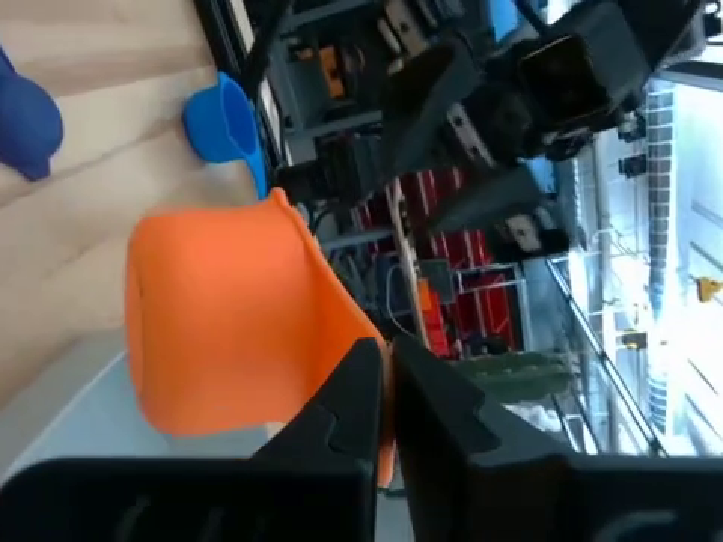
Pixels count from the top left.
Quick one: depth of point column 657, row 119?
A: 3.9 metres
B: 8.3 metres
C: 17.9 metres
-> A
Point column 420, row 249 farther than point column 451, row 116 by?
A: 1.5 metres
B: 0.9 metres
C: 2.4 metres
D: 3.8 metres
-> D
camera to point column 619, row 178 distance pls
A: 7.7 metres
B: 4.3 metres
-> B
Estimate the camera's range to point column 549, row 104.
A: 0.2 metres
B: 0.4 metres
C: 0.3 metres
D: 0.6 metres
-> C
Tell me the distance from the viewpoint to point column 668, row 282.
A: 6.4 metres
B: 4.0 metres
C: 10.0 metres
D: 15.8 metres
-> B
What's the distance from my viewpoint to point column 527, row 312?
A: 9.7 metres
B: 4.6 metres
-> B
